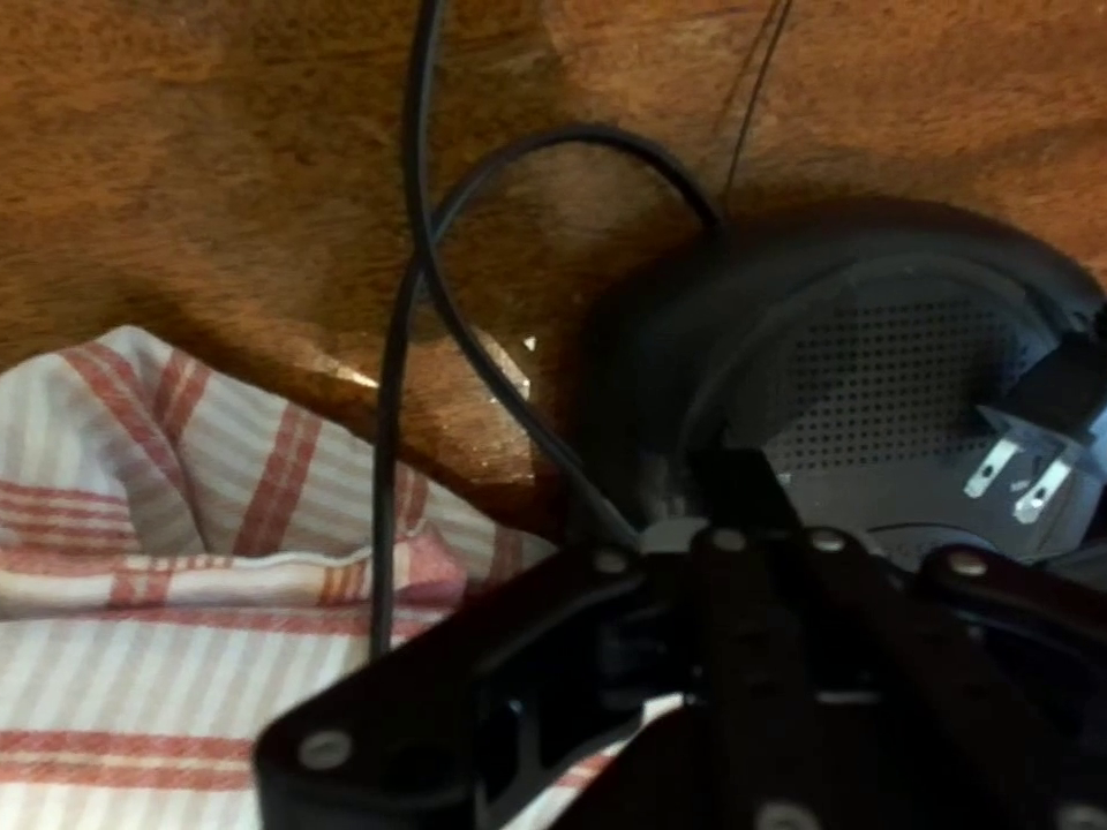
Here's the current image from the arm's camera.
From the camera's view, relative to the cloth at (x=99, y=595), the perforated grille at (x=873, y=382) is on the right.
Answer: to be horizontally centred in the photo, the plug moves left.
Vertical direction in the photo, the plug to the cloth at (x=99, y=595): down.
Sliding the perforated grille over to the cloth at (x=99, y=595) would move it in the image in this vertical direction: down.
